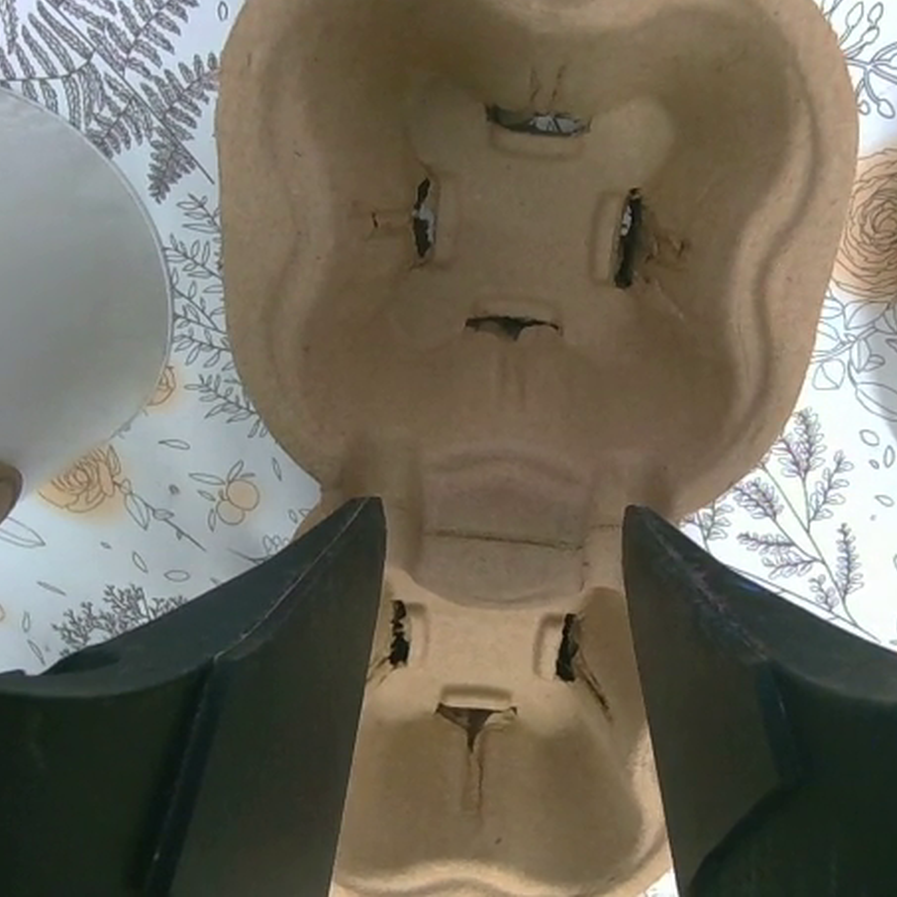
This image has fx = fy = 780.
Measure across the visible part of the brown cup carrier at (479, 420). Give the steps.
True size: about 9.5 cm
Edges: (266, 420), (785, 420)
Size in the image = 785 - 266 = 519 px
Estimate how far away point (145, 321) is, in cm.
19.9
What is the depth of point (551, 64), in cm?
13.7
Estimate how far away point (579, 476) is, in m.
0.153
